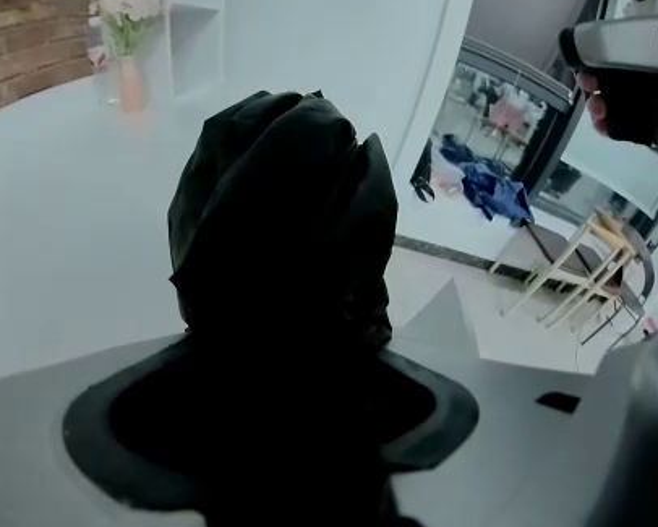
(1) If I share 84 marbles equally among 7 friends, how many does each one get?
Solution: 12 marbles
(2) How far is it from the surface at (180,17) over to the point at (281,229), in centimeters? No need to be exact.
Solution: 91 cm
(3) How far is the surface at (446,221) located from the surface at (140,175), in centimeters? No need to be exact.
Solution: 142 cm
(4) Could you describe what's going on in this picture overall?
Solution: A dark, bunched-up piece of fabric or similar material fills the middle of the view, above a pale surface. Behind it is a bright room with pale walls, a vase of flowers, and a patch of brick. On the right are chairs, a heap of clothes or cloth by a window, and part of a hand holding a device.
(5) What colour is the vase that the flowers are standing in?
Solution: Pink or peach
